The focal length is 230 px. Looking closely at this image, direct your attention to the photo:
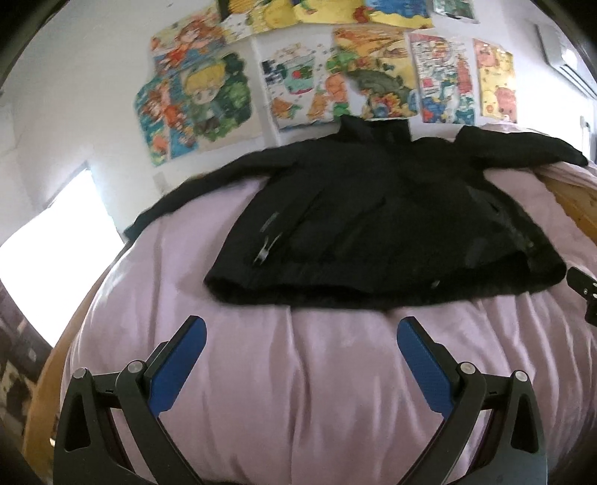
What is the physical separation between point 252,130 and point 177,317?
65.9cm

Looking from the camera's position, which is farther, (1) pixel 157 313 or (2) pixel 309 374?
(1) pixel 157 313

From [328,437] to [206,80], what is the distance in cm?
88.8

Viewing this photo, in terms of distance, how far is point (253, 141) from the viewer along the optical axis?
708 mm

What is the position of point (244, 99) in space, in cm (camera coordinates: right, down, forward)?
(-18.5, -49.2, 61.3)

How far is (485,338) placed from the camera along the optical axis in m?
0.157

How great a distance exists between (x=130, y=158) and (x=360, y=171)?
0.863 meters

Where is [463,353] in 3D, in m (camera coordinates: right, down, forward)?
(0.147, 0.094, 0.155)

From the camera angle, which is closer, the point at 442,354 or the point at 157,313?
the point at 442,354

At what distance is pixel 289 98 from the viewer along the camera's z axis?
622 mm

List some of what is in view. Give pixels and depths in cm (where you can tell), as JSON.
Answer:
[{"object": "pink duvet", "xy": [299, 392], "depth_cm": 17.0}, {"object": "bright window", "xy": [45, 253]}, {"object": "black zip-up jacket", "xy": [373, 224]}]

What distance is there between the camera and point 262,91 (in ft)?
1.970

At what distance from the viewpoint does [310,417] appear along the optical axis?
15.4 cm

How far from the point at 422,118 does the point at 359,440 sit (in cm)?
93.5

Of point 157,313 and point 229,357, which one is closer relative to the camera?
point 229,357

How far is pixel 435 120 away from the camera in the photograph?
67.0 centimetres

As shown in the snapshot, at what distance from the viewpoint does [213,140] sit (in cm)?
68.8

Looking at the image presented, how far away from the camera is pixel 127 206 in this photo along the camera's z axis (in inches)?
31.30
